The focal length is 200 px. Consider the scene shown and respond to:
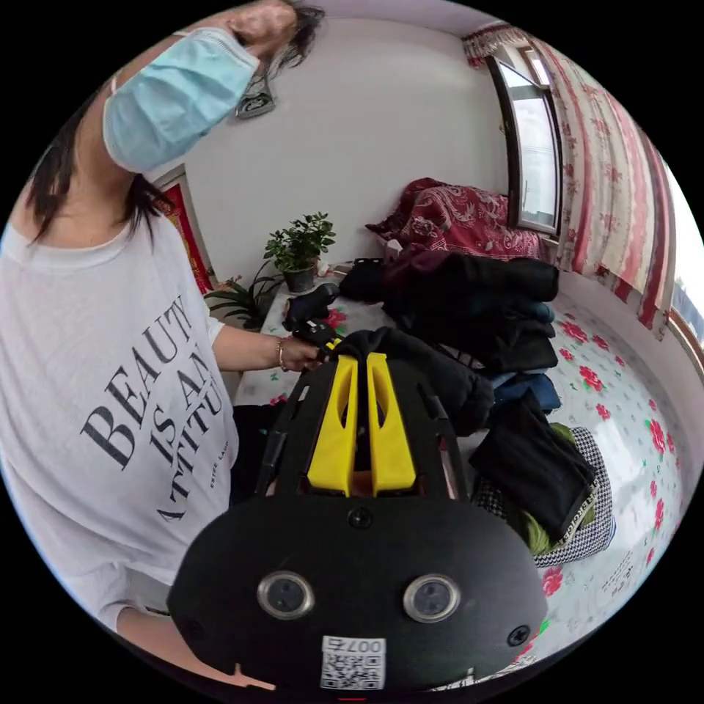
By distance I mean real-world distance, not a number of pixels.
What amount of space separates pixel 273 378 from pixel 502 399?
2.924 ft

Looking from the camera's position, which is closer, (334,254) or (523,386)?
(523,386)

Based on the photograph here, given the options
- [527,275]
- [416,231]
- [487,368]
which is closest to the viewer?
[527,275]

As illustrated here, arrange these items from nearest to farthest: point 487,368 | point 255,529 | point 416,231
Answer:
point 255,529 → point 487,368 → point 416,231

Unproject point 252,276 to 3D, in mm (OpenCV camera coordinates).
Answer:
(-990, -815, 1798)

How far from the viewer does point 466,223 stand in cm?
129.4

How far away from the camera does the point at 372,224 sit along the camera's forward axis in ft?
5.58

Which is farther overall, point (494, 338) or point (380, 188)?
point (380, 188)

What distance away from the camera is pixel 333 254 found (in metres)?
1.84

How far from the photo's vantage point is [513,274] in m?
0.39

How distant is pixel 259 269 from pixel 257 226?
1.370ft

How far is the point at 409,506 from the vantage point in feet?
0.15

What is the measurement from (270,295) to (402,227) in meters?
1.38

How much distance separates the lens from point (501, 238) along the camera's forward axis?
1.34 metres

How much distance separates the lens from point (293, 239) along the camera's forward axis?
131.2 cm

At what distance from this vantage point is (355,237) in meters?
1.77

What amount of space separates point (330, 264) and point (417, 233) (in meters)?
0.88

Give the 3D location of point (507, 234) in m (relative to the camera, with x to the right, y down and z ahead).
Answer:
(1.396, -1.122, 1.324)

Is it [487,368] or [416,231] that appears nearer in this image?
[487,368]

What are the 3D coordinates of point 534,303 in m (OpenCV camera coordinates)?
(0.492, -0.151, 0.413)

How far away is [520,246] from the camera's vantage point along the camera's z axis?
4.406 feet

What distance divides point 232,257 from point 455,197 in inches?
81.58

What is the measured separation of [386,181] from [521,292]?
5.871 feet
